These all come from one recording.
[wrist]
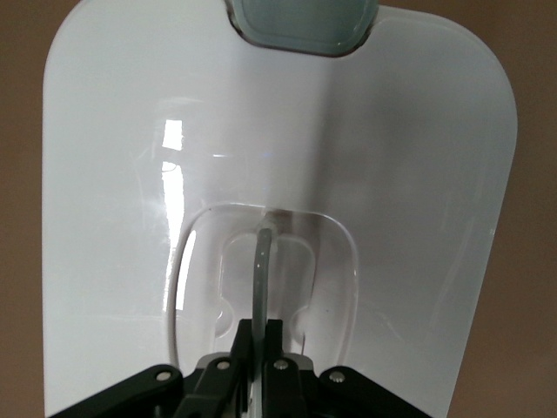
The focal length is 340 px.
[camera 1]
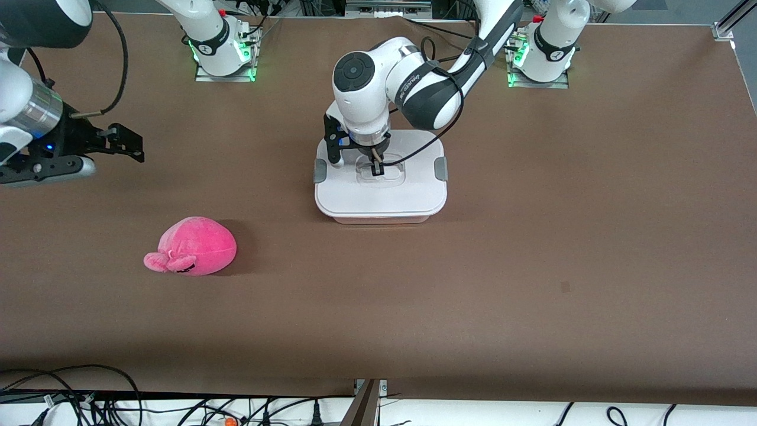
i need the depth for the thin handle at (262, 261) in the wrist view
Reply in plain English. Roughly 169 mm from the viewpoint.
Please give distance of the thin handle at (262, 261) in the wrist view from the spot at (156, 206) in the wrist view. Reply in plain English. They're about 62 mm apart.
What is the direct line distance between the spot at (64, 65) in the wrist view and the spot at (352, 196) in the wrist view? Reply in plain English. Best guess: 158 mm.
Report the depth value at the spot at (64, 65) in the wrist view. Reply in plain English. Around 164 mm.
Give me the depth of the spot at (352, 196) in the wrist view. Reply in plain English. Looks like 179 mm.
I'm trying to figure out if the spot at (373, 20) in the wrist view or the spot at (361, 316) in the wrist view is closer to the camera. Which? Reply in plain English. The nearer one is the spot at (373, 20) in the wrist view.
